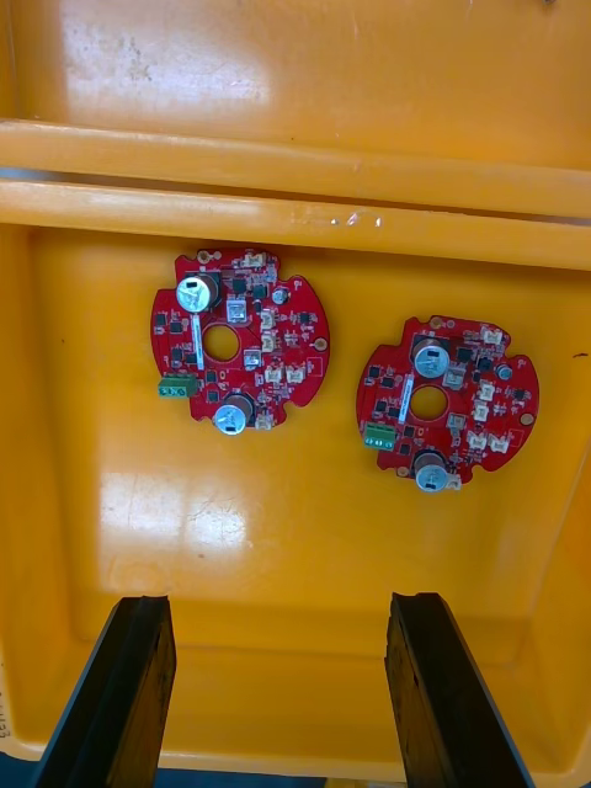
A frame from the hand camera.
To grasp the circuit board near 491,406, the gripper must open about 9.2 cm.
